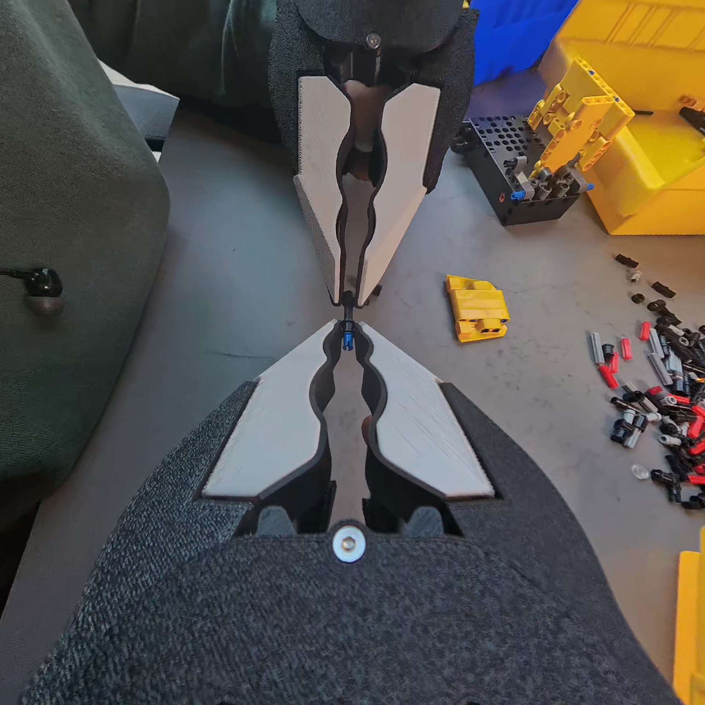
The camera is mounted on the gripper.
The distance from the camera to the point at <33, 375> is 131 mm.
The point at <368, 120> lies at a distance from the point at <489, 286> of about 133 mm.
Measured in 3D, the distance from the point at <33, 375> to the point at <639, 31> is 538 mm.
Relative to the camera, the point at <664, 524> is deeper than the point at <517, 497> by 109 mm.
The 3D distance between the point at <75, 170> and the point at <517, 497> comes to 223 mm.
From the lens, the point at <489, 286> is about 217 mm away.
